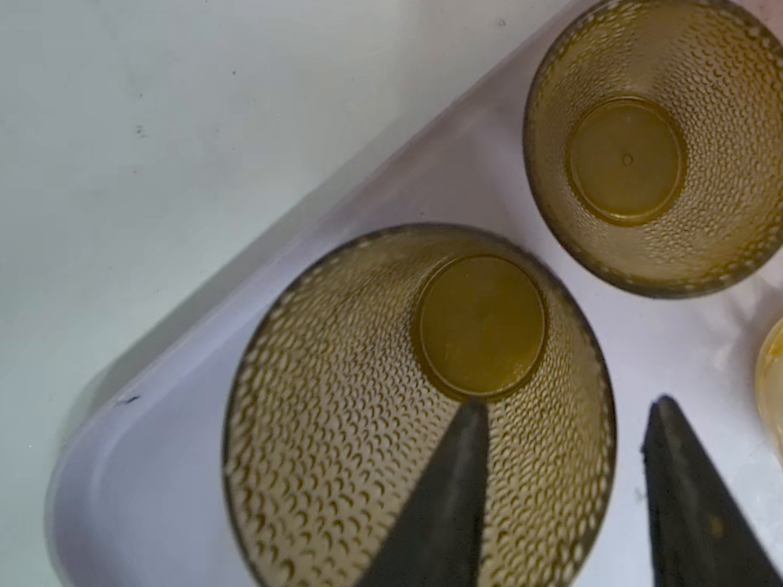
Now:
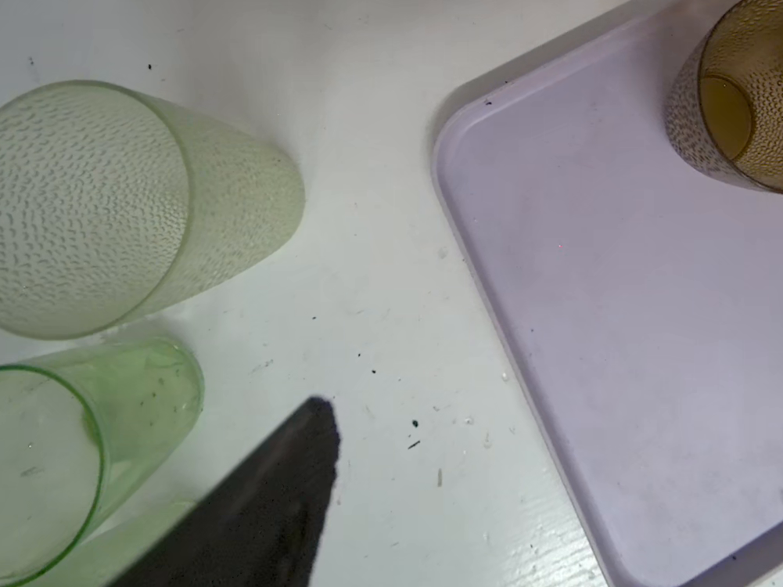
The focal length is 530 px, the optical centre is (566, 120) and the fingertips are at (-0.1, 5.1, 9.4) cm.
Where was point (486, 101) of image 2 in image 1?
[129, 396]
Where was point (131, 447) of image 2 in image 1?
out of view
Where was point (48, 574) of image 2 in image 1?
out of view
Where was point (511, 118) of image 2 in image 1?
[171, 411]
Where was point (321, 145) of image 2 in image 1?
out of view
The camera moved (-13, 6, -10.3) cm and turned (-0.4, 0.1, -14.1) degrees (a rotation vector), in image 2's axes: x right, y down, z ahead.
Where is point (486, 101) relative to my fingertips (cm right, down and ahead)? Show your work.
In image 1: (129, 396)
Lens distortion: small
With the camera's turn undone = (129, 396) rotated by (0.4, -0.1, 14.1) degrees = (75, 277)
Shift in x = 75 - 486 = -411 px
Pixels from centre = 75 - 566 = -491 px
Depth = (focal length * move right - pixels from centre * move ahead) / shift = (530 * (-13) - (-491) * (-10.3)) / (-411) = (-6890 - 5057.3) / (-411) = -11947.3 / (-411) = 29.1 cm
Right of the camera = (x - centre x) * depth / focal length = (486 - 566) * 29.1 / 530 = -4.4 cm
Down from the camera = (y - centre y) * depth / focal length = (101 - 120) * 29.1 / 530 = -1.0 cm
Offset = (right, down, depth) - fingertips = (-4.4, -1.0, 29.1) - (-0.1, 5.1, 9.4) = (-4.3, -6.1, 19.7) cm
If I closed now, would that point be between the fingertips? no
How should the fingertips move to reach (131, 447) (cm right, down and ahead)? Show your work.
In image 1: out of view, so can't triangulate
Estimated depth: about 21.5 cm
Right of the camera: about -17.7 cm
Down from the camera: about 12.5 cm
Offset = (right, down, depth) - fingertips = (-17.7, 12.5, 21.5) - (-0.1, 5.1, 9.4) = (-17.6, 7.4, 12.1) cm
If I closed now, would that point be between the fingertips? no
